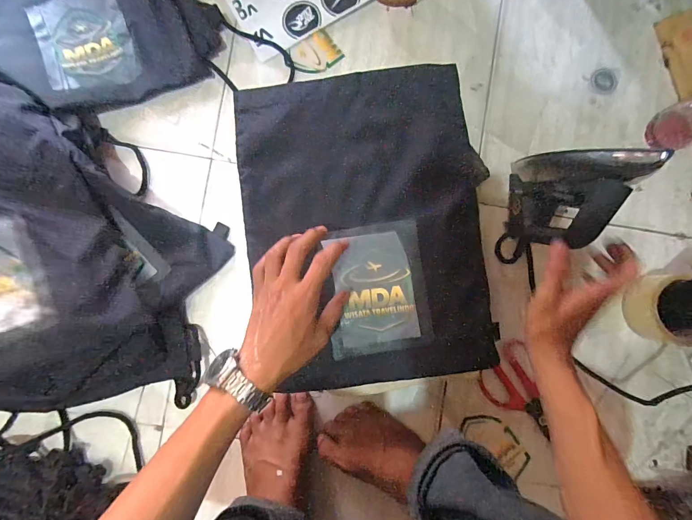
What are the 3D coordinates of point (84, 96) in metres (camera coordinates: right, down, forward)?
(-0.355, -0.222, 0.487)

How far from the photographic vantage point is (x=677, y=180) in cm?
49.2

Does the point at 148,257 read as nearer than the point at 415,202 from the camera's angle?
No

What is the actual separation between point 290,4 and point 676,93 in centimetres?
57.7

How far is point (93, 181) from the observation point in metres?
0.471

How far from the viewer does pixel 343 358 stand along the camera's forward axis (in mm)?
413

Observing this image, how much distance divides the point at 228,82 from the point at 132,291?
32.7 centimetres

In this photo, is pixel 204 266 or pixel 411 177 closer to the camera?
pixel 411 177

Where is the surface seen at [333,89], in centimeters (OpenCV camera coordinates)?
(-1.4, -21.0, 43.2)

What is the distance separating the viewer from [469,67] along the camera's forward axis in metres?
0.515

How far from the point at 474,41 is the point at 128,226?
0.559 metres

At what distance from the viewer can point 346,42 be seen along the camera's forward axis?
0.517 metres

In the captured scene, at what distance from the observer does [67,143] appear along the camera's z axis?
1.523 ft

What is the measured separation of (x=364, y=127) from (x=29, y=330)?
464mm

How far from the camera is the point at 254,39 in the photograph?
51.6 cm

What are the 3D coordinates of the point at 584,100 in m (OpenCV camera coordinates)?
(0.353, -0.236, 0.506)

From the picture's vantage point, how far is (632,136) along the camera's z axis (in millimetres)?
504

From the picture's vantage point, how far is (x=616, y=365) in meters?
0.487

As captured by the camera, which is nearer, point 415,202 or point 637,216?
point 415,202

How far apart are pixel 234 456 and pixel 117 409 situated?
175 mm

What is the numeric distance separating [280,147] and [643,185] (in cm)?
52.1
